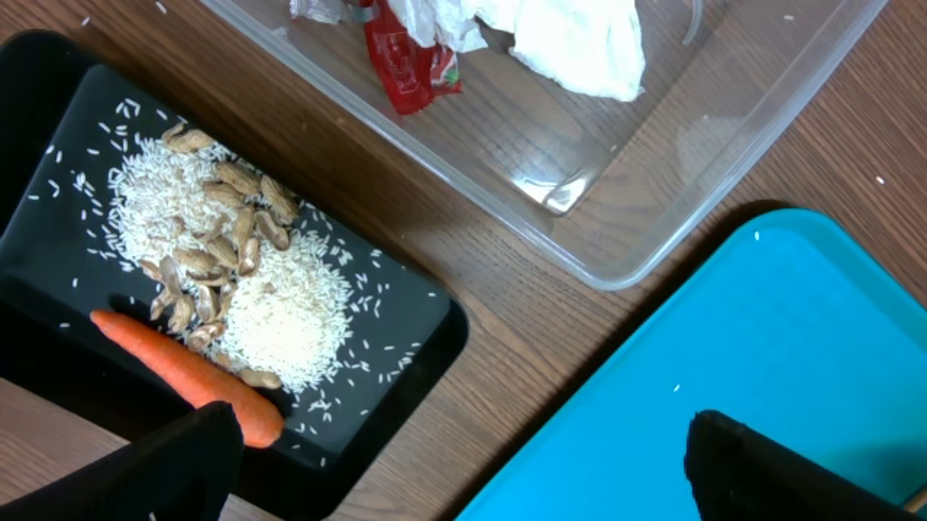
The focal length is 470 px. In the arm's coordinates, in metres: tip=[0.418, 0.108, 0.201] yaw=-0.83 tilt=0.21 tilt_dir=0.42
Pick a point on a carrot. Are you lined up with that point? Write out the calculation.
Carrot: at (200, 382)
Where the gripper would land: (442, 231)
Offset right in the picture ≈ -0.152 m
Offset up in the picture ≈ -0.092 m
Picture right, in the arm's axes = (cos(yaw), sin(yaw)) = (cos(-0.83), sin(-0.83)) = (0.675, -0.738)
Picture up, in the arm's axes = (-sin(yaw), cos(yaw)) = (0.738, 0.675)
Move = offset right × picture right + offset up × picture up = -0.152 × (0.675, -0.738) + (-0.092) × (0.738, 0.675) = (-0.170, 0.050) m
New position = tip + move = (0.418, 0.108) + (-0.170, 0.050) = (0.248, 0.158) m
Distance to move = √((-0.170)² + 0.050²) = 0.177 m
Lined up (within 0.02 m)? 0.177 ≥ 0.02, so no
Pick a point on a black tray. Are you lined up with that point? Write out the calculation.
Black tray: at (63, 93)
Where the gripper would land: (442, 231)
Offset right in the picture ≈ -0.208 m
Offset up in the picture ≈ 0.081 m
Picture right, in the arm's axes = (cos(yaw), sin(yaw)) = (cos(-0.83), sin(-0.83)) = (0.675, -0.738)
Picture up, in the arm's axes = (-sin(yaw), cos(yaw)) = (0.738, 0.675)
Move = offset right × picture right + offset up × picture up = -0.208 × (0.675, -0.738) + 0.081 × (0.738, 0.675) = (-0.081, 0.208) m
New position = tip + move = (0.418, 0.108) + (-0.081, 0.208) = (0.337, 0.316) m
Distance to move = √((-0.081)² + 0.208²) = 0.223 m
Lined up (within 0.02 m)? 0.223 ≥ 0.02, so no
